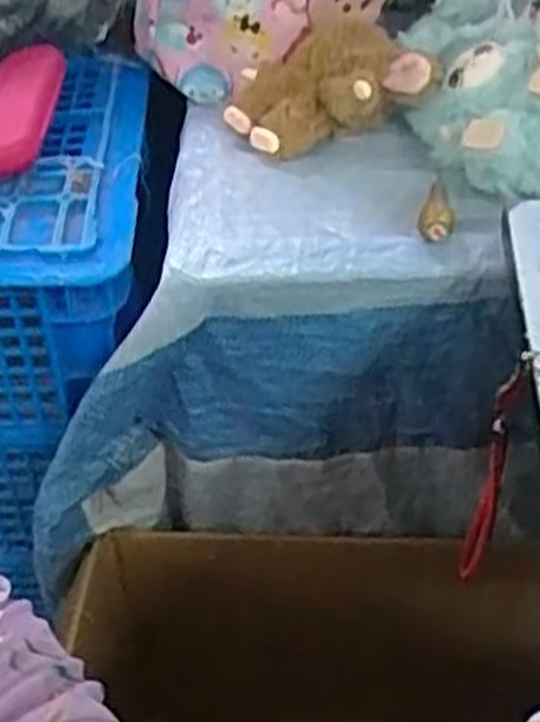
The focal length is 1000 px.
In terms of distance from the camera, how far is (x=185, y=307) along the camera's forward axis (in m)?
0.596

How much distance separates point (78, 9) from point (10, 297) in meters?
0.270

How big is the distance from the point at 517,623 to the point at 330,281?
1.052ft

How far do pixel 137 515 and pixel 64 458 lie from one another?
0.103m

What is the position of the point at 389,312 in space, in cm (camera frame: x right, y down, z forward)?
(7.0, -2.9, 60.0)

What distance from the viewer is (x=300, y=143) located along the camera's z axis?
2.103ft

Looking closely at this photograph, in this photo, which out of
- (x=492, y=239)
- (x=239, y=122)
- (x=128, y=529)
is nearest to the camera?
(x=492, y=239)

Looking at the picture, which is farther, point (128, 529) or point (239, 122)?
point (128, 529)

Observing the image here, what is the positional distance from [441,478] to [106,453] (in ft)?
0.754

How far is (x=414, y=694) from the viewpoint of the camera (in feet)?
2.534

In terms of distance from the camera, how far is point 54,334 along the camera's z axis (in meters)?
0.622

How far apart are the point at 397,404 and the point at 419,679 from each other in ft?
0.824

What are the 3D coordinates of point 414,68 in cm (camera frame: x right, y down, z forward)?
(9.3, -18.9, 65.7)

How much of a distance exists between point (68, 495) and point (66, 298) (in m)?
0.144

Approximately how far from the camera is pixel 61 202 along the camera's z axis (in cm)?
62.3

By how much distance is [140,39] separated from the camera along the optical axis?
722 millimetres

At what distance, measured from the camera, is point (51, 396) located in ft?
2.177

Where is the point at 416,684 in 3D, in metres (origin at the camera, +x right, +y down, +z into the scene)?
(0.112, 0.249, 0.772)

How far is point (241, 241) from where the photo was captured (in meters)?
0.599

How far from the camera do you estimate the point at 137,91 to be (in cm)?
74.0

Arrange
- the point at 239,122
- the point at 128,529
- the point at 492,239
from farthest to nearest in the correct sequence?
the point at 128,529
the point at 239,122
the point at 492,239

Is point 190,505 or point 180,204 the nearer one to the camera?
point 180,204

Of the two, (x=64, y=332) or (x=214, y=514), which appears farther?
(x=214, y=514)
